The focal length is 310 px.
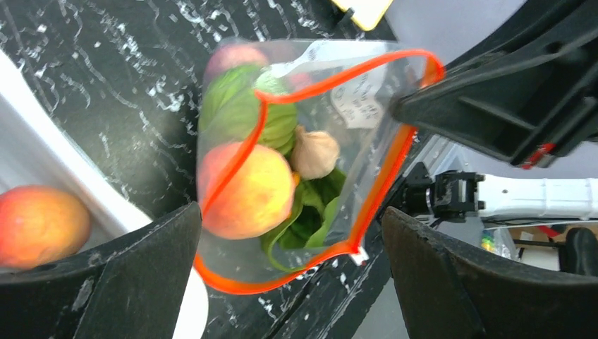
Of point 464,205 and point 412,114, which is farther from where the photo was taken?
point 464,205

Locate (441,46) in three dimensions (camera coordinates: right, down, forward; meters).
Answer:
(0.333, -0.281, 0.678)

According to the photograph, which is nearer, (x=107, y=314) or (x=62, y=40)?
(x=107, y=314)

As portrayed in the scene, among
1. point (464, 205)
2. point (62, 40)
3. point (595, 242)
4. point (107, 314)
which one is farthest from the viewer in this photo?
point (595, 242)

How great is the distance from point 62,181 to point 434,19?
73.0 cm

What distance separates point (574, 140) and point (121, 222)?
11.24 inches

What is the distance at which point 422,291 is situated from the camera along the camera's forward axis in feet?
0.33

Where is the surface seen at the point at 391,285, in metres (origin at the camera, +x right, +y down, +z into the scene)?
(0.184, 0.212, 0.568)

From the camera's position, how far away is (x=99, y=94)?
0.34m

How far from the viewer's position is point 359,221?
8.48 inches

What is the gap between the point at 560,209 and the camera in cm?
43.8

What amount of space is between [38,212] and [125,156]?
0.384 ft

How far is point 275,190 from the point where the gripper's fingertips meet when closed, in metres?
0.06

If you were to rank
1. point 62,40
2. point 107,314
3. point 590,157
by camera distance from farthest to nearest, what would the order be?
point 590,157
point 62,40
point 107,314

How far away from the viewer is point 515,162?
0.18 meters

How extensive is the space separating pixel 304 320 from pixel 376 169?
33.6 cm

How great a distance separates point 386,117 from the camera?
0.607 ft

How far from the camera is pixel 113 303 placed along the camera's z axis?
78mm

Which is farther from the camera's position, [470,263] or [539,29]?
[539,29]

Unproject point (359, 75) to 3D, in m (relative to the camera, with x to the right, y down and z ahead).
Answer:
(0.039, -0.057, 0.179)

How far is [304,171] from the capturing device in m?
0.28

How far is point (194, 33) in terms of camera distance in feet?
1.34

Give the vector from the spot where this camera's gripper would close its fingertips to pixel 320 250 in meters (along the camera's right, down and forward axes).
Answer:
(0.022, 0.039, 0.077)

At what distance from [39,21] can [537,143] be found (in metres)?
0.45

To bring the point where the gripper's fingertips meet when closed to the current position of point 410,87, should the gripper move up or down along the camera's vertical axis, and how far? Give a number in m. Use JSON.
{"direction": "up", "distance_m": 0.068}

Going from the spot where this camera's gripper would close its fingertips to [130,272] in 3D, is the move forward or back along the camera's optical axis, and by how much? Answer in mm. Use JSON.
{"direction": "back", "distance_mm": 63}
